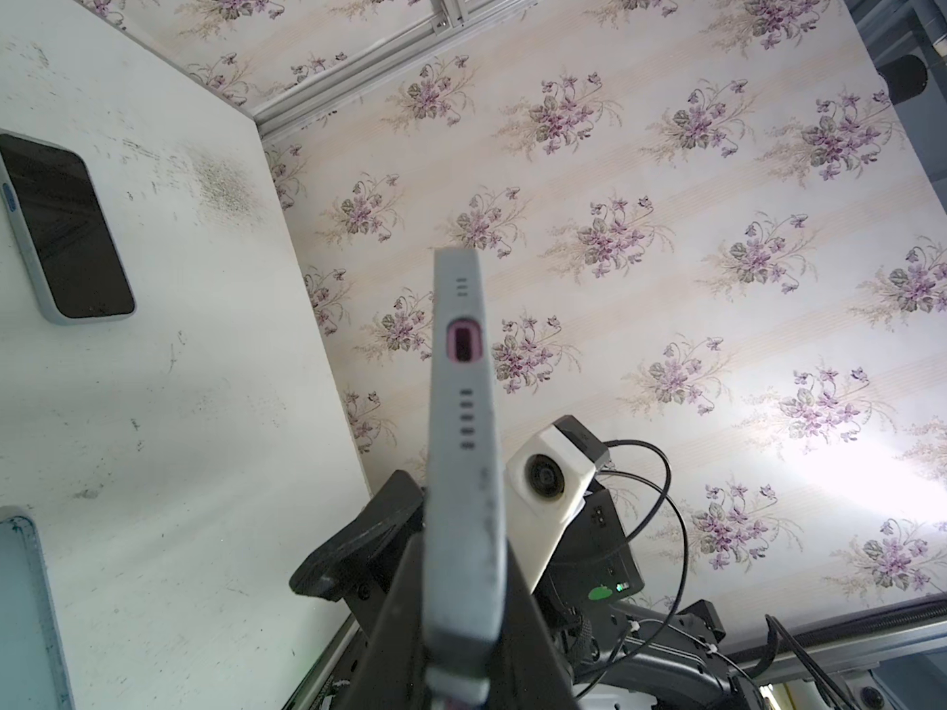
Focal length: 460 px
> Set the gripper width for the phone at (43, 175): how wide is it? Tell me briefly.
About 2.7 inches, judging by the image.
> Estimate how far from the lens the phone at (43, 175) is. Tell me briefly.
14.7 inches, roughly.
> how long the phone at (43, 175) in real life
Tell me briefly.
About 5.9 inches.
